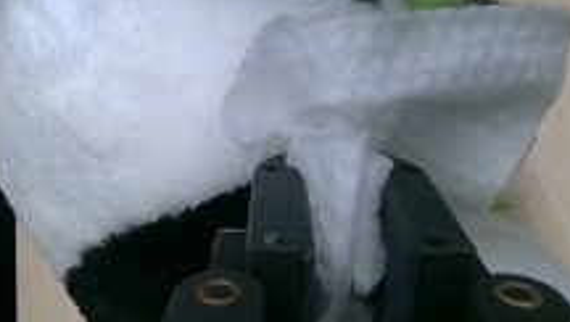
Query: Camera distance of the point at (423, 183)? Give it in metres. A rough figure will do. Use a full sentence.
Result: Looking through the camera, the point at (423, 183) is about 0.09 metres away.
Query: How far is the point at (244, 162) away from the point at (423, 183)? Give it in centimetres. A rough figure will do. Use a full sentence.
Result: The segment joining the point at (244, 162) and the point at (423, 183) has a length of 5 centimetres.
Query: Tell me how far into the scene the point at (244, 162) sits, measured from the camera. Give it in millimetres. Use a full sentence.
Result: In this image, the depth of the point at (244, 162) is roughly 128 millimetres.
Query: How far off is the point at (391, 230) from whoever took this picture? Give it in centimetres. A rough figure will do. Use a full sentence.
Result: The depth of the point at (391, 230) is 9 centimetres.
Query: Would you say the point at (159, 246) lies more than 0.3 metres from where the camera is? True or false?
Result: false
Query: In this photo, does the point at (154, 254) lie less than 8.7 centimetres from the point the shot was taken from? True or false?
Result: false
